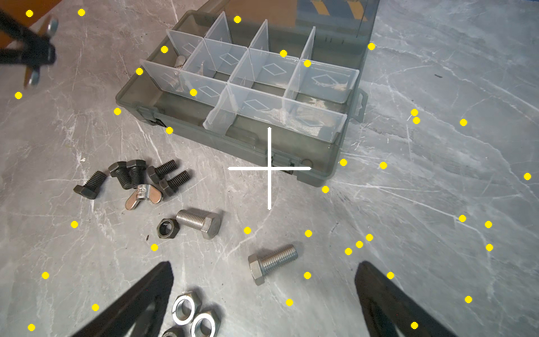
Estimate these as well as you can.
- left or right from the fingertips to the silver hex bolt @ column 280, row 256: right
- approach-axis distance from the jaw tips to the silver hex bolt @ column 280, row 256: 2.8 in
